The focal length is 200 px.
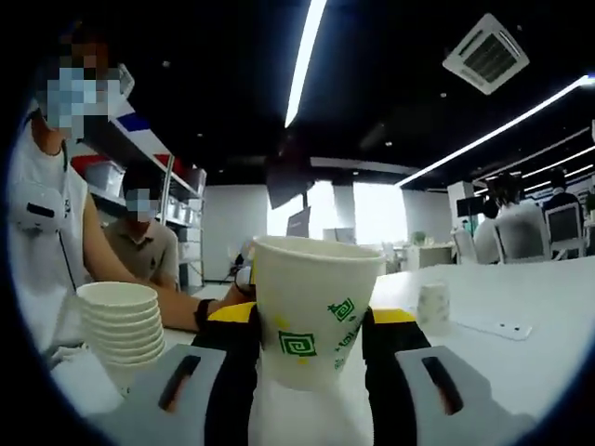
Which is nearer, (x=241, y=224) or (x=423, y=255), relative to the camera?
(x=423, y=255)

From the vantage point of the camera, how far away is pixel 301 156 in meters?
0.842

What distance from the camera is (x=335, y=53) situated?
1612mm

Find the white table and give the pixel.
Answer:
(521,311)

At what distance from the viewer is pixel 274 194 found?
1259 mm

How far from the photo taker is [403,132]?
10.208 feet

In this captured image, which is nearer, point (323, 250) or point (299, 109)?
point (323, 250)

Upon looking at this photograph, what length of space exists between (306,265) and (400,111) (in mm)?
3296

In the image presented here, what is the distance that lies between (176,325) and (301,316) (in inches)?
13.28

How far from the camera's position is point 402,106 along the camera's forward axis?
241.8 cm

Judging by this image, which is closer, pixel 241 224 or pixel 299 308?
pixel 299 308

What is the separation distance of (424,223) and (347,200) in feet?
8.641

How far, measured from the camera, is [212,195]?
16.039 ft

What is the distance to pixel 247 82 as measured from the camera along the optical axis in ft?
6.548

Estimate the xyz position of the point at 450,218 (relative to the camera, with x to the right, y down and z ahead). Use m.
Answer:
(4.931, 0.106, 5.550)

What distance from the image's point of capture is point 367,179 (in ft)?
17.858

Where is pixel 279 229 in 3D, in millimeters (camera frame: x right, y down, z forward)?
(-720, 357, 4925)

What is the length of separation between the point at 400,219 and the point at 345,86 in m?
4.322
